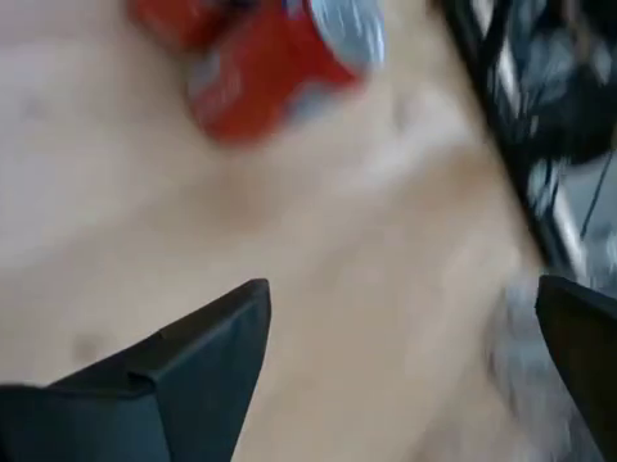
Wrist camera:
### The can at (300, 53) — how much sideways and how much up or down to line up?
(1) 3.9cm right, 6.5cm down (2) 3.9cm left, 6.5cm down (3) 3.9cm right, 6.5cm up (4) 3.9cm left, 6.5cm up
4

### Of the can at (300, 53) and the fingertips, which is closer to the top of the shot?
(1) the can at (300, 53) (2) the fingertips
1

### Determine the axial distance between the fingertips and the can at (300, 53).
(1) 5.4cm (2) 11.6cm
2

